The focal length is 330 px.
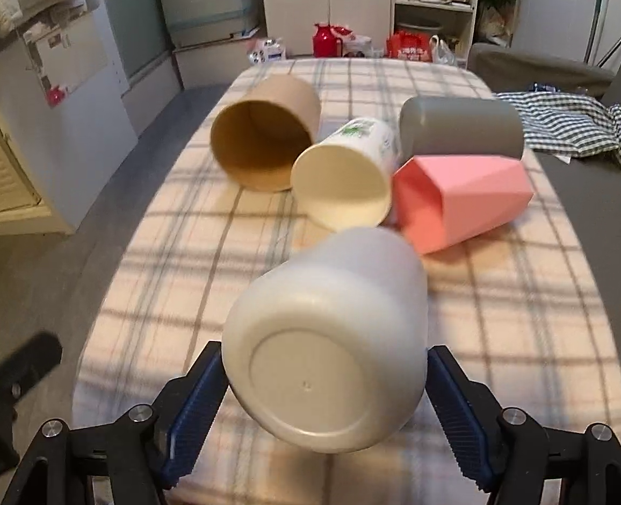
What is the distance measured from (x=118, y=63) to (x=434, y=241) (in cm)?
165.7

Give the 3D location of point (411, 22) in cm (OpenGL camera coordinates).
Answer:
(58.0, 137.7, -155.9)

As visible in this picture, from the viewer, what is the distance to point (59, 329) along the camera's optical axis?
2.592ft

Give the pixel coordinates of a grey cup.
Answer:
(462, 126)

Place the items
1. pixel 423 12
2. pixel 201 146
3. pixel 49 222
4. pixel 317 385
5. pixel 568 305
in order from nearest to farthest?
1. pixel 317 385
2. pixel 568 305
3. pixel 201 146
4. pixel 49 222
5. pixel 423 12

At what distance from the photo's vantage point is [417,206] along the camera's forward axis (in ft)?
0.80

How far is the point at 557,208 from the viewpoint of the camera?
0.808 ft

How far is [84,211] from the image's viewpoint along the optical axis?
1.10 metres

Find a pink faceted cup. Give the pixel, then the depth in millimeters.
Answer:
(457, 201), 184 millimeters

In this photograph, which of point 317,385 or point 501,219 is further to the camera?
point 501,219

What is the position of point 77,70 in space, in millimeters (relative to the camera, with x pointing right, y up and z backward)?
(-930, 718, -920)

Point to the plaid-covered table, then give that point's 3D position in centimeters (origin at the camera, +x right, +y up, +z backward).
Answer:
(516,330), at (13.4, -5.1, -18.2)

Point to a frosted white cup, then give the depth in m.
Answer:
(328, 341), 0.085 m

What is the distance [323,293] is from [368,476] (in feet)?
0.39

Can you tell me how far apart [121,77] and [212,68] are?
604 mm

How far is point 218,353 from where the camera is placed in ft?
0.34

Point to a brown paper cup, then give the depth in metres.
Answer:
(264,136), 0.319 metres

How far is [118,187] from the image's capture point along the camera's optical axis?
1197mm

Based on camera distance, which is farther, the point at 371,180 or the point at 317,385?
the point at 371,180

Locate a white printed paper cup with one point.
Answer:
[347,179]

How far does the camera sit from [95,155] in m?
1.13

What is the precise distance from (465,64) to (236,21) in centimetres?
134.1

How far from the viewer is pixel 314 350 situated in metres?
0.09
